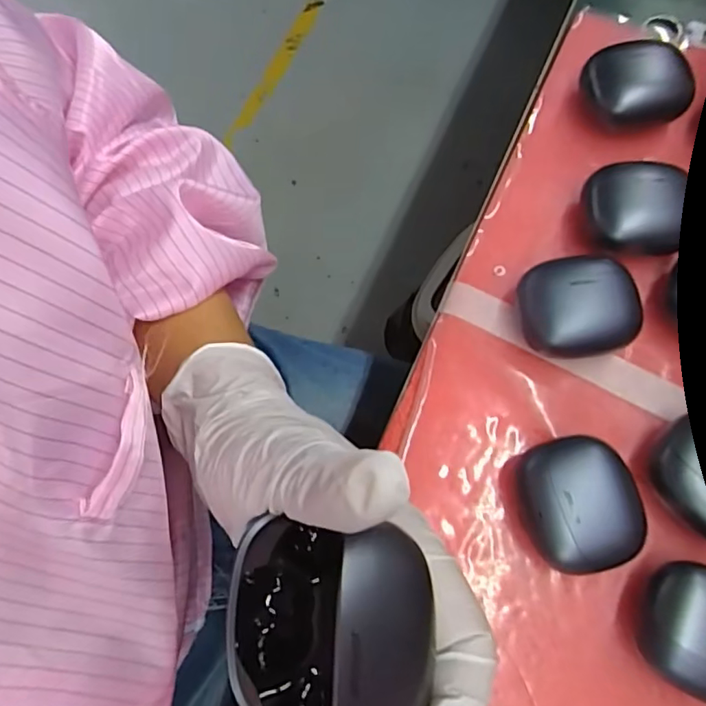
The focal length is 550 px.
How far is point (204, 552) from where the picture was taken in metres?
0.322

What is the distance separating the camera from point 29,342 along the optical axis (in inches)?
5.17

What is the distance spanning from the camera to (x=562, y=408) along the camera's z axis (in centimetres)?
27.1

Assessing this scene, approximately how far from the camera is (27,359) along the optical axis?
131 millimetres

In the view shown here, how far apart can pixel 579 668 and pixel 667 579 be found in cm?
5.5

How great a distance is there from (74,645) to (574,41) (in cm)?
39.4

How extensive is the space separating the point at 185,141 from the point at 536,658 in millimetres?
287

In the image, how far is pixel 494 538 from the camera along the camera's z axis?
0.254 metres

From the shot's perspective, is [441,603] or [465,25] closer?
[441,603]

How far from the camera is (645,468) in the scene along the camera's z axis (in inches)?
10.20

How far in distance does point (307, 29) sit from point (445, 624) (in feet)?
4.837

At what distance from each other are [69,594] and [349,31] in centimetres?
141.8

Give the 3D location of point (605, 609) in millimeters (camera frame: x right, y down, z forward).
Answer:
(113, 115, 245)

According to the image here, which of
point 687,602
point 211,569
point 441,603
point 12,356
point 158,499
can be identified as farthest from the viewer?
point 211,569

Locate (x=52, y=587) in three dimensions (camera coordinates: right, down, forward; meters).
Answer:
(-0.083, 0.065, 0.151)

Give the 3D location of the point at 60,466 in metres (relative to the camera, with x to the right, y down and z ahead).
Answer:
(-0.078, 0.030, 0.146)

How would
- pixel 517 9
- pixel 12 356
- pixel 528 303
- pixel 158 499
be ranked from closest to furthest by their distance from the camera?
pixel 12 356, pixel 158 499, pixel 528 303, pixel 517 9

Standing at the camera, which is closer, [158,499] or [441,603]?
[441,603]

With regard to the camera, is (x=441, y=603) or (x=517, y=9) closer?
(x=441, y=603)

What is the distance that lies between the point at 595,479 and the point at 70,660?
20.3cm

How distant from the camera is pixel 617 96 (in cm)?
29.5

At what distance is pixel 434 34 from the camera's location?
1.240 m

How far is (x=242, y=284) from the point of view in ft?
0.982
